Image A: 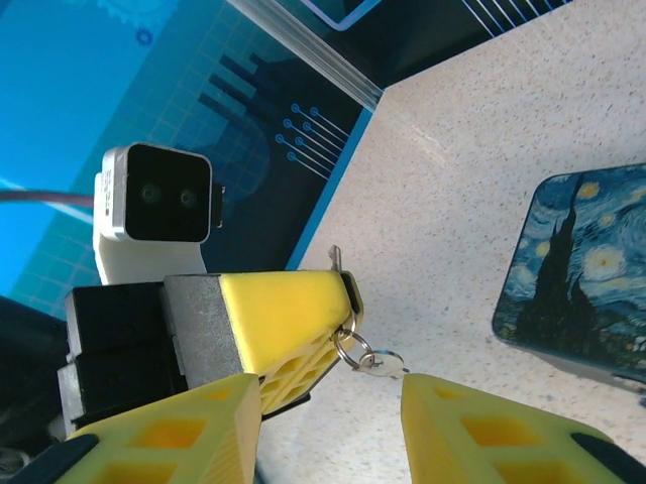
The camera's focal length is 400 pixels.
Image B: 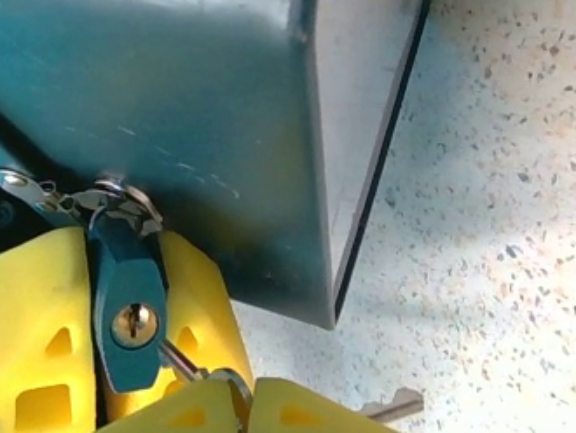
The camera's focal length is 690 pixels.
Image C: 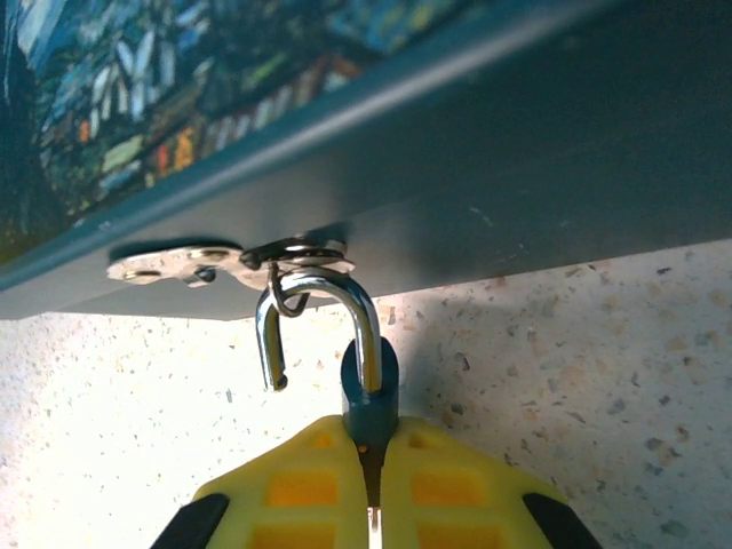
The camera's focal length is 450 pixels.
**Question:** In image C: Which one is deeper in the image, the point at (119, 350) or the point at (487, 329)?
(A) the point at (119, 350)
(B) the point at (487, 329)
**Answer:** (A) the point at (119, 350)

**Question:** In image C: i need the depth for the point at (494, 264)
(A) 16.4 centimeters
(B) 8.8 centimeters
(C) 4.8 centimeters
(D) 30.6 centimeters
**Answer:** (B) 8.8 centimeters

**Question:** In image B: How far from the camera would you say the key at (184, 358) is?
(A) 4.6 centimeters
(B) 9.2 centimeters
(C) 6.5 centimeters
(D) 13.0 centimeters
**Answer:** (D) 13.0 centimeters

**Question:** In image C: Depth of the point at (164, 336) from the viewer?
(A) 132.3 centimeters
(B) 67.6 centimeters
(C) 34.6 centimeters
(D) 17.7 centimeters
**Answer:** (D) 17.7 centimeters

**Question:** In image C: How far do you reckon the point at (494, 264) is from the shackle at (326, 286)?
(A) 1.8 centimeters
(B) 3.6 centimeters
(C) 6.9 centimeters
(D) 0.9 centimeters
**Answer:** (B) 3.6 centimeters

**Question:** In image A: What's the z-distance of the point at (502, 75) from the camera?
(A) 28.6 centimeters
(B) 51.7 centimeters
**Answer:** (B) 51.7 centimeters

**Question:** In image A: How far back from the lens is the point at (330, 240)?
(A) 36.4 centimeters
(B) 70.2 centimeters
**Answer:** (B) 70.2 centimeters

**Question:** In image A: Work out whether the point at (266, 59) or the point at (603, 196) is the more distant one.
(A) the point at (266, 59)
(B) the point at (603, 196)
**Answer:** (A) the point at (266, 59)

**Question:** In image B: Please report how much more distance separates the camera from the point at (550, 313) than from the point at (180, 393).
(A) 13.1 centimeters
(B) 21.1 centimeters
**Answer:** (A) 13.1 centimeters

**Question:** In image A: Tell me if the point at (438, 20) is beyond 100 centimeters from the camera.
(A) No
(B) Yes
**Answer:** (A) No

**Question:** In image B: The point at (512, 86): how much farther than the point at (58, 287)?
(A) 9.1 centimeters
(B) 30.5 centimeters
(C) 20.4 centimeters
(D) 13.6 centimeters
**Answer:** (A) 9.1 centimeters

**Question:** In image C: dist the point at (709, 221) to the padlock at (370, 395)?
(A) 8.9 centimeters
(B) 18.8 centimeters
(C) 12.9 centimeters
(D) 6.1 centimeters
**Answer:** (D) 6.1 centimeters

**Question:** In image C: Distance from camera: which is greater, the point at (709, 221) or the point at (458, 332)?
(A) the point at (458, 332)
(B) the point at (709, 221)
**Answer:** (A) the point at (458, 332)

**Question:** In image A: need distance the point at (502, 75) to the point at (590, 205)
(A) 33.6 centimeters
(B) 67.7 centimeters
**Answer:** (A) 33.6 centimeters

